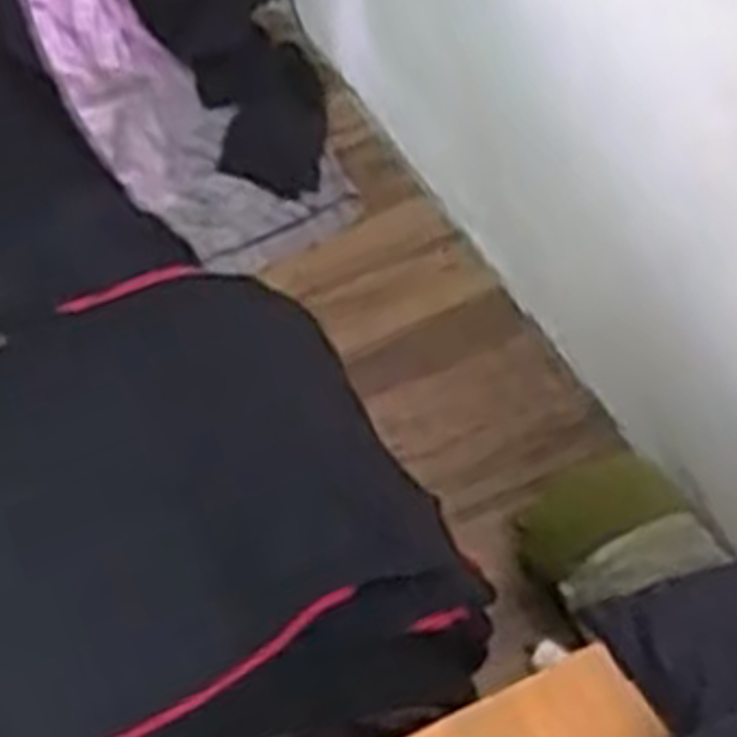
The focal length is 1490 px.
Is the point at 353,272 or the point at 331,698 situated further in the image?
the point at 353,272

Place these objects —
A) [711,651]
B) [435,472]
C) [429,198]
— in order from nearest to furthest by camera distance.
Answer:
[711,651]
[435,472]
[429,198]

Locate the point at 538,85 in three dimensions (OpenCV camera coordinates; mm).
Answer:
(231, -387, 2048)

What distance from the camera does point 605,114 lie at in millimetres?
1974

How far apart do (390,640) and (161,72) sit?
121.6 centimetres

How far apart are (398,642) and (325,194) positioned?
1088 millimetres

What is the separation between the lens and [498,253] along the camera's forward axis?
2.113 meters

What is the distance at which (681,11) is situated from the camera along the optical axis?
1.874 meters

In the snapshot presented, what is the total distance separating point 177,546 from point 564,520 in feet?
2.300

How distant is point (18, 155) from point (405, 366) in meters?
0.628

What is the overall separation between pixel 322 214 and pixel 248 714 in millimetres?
1126

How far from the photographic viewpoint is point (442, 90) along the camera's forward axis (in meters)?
2.173

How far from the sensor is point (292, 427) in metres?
1.195

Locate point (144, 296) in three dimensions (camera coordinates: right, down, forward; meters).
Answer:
(-0.187, -0.060, 1.237)

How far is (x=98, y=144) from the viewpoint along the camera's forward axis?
82.06 inches

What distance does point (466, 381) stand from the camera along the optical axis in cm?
196.2

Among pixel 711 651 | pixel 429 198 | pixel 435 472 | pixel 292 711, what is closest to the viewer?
pixel 711 651

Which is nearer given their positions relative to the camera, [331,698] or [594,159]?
[331,698]

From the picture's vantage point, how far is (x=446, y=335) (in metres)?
2.001

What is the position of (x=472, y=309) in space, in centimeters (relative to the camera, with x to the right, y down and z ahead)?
(13.9, -7.9, 201.7)

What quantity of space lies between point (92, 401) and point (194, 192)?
0.935 metres

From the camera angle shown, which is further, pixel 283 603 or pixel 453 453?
pixel 453 453

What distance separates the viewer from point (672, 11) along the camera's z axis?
6.172 ft
